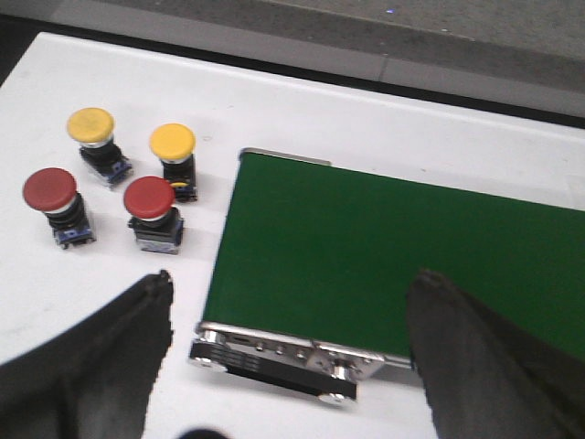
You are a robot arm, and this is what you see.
how far away is the red button near <51, 187> from the yellow button near <90, 125>
Report lengths in cm.
6.6
Edge to edge, how wide is the yellow button near <90, 125> in cm?
3.7
Tell me how far into the scene the red button near <51, 187> sits, measured from the camera. Report lengths in cm.
34.6
